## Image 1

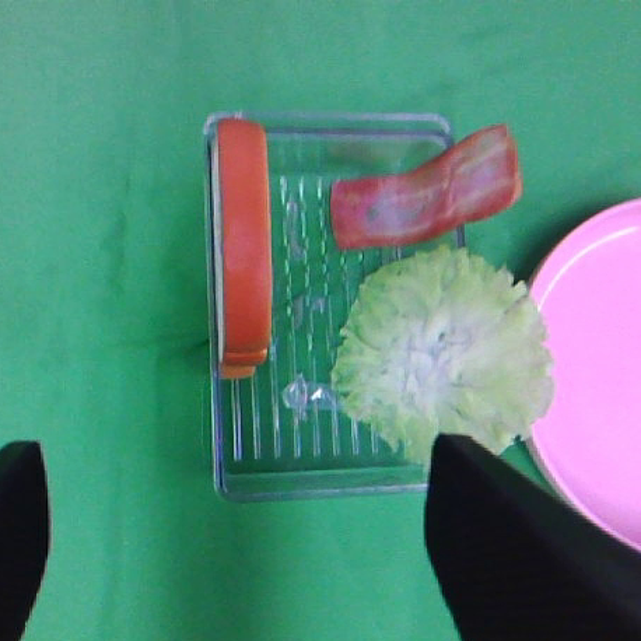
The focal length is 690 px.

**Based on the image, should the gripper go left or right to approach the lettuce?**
Right.

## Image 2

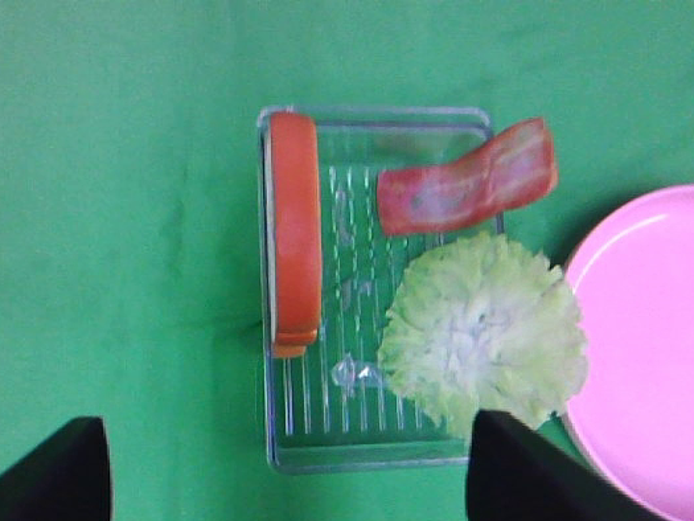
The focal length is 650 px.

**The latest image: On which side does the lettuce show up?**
Right.

